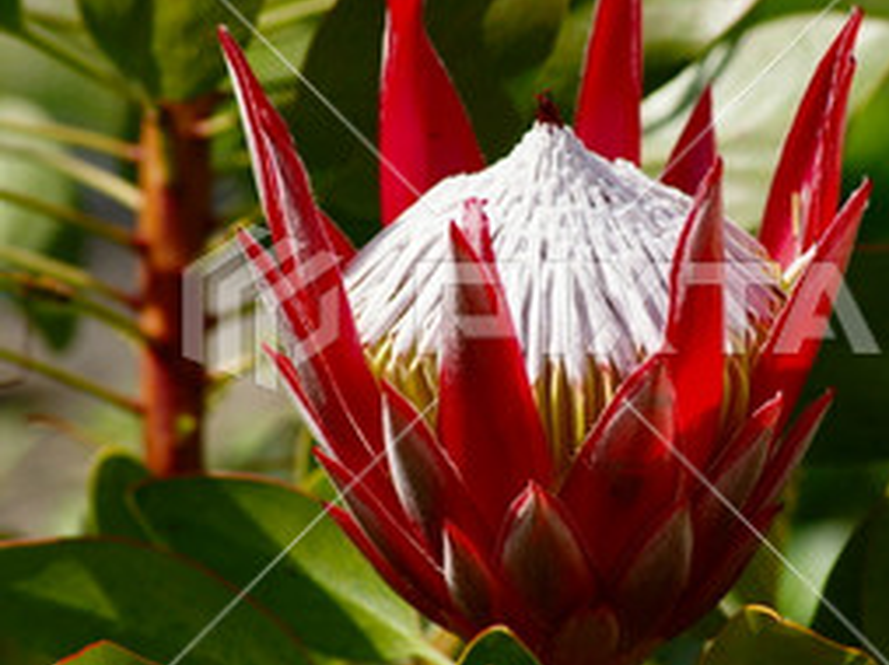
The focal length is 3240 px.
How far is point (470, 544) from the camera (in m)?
0.556
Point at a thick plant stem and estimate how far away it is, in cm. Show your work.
Position in the image: (162, 278)
Endpoints: (169, 474), (173, 103)
Span in the image = sqrt((173 - 169)^2 + (474 - 103)^2) = 371 px
Physical span ≈ 8.8 cm
Depth = focal length * physical span / span in the image = 3240 * 8.8 / 371 = 76.9 cm
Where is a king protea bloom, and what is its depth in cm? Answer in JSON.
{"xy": [554, 344], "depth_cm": 55.9}
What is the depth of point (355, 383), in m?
0.568
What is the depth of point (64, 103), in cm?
87.9
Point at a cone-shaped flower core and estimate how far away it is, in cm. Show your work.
Position in the image: (554, 278)
Endpoints: (348, 278), (778, 274)
Span in the image = sqrt((778 - 348)^2 + (278 - 274)^2) = 430 px
Physical span ≈ 7.5 cm
Depth = focal length * physical span / span in the image = 3240 * 7.5 / 430 = 56.5 cm
